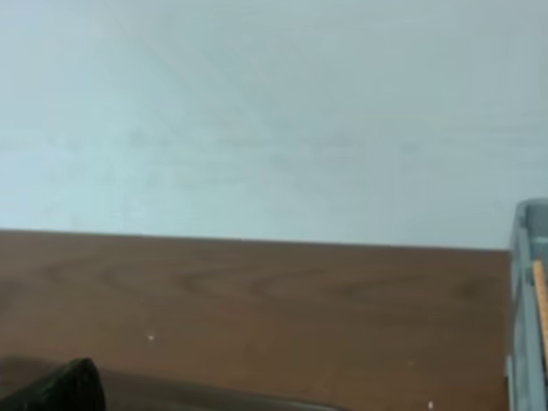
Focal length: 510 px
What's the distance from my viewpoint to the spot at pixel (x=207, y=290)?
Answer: roughly 0.610 m
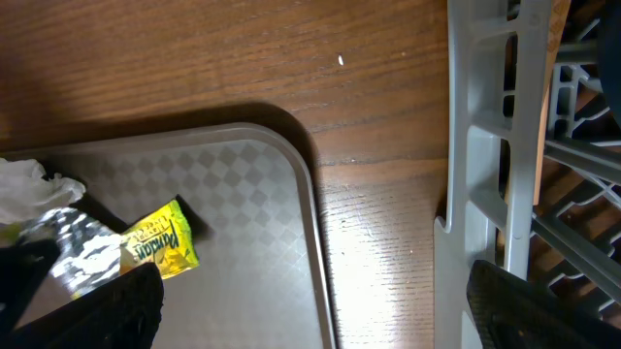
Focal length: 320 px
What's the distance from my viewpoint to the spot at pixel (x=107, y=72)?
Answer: roughly 0.239 m
